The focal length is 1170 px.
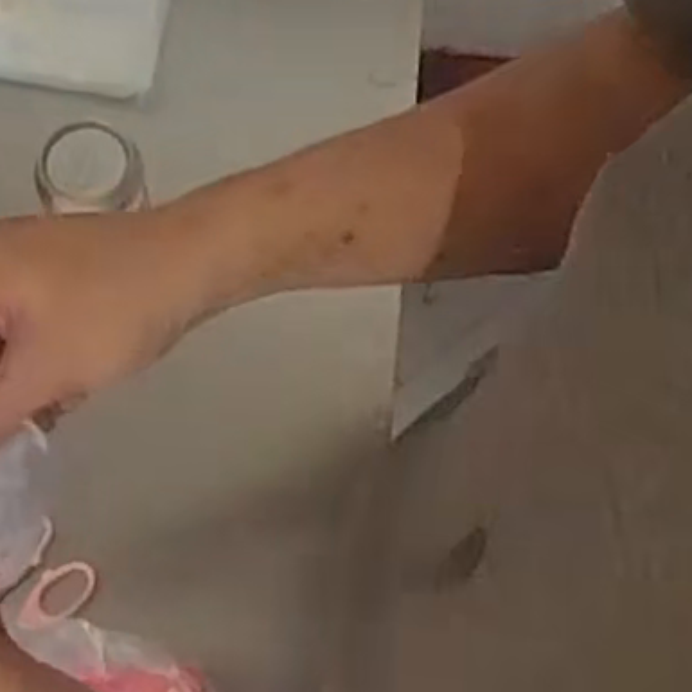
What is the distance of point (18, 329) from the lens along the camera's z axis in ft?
1.236

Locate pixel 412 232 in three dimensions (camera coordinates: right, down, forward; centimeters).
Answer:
(2.2, -4.0, 41.0)

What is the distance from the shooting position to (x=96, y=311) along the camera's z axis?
14.91 inches

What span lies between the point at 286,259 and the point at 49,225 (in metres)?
0.082

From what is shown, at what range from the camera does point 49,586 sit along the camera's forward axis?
66.4cm

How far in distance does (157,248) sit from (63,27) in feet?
1.480

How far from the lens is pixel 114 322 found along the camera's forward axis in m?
0.380

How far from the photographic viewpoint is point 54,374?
14.91 inches

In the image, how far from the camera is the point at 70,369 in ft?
1.246

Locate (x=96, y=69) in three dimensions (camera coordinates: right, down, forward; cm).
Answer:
(-16.8, -18.7, 76.9)

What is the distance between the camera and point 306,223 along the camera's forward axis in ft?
1.314

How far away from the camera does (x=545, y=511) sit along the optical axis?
51.2cm

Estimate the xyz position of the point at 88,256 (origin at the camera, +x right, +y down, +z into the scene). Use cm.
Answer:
(-8.5, -3.0, 38.0)

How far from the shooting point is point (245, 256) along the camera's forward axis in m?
0.395
